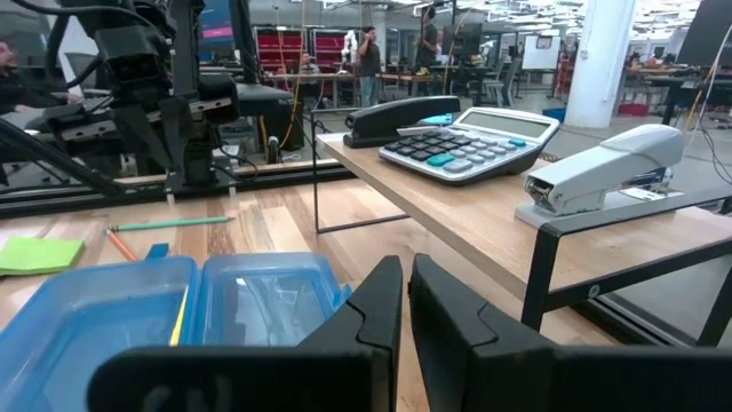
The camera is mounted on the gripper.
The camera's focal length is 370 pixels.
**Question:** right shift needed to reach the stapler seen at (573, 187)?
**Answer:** yes

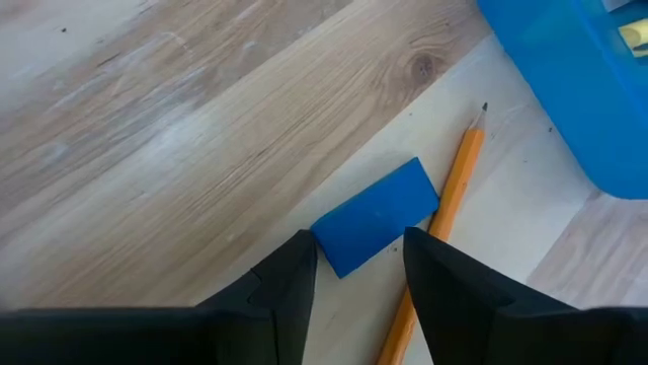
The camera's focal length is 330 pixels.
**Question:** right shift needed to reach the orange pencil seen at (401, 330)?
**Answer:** yes

